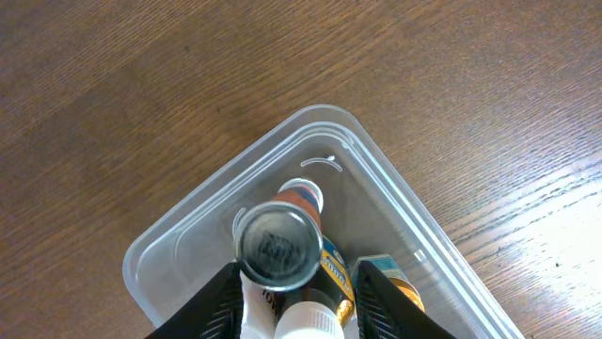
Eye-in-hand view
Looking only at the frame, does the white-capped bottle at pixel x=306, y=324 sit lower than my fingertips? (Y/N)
Y
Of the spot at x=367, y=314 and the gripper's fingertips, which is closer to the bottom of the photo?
the spot at x=367, y=314
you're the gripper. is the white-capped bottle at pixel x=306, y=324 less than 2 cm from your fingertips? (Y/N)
N
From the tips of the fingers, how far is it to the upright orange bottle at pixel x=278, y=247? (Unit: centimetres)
roughly 1.4 cm
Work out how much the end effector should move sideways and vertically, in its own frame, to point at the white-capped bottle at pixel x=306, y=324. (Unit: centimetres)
0.3 cm to the right, 3.5 cm down
